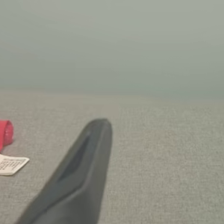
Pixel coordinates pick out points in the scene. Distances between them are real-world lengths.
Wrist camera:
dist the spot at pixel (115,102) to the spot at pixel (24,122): 11.1 centimetres
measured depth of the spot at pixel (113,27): 70.3 centimetres
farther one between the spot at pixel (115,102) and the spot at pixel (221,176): the spot at pixel (115,102)
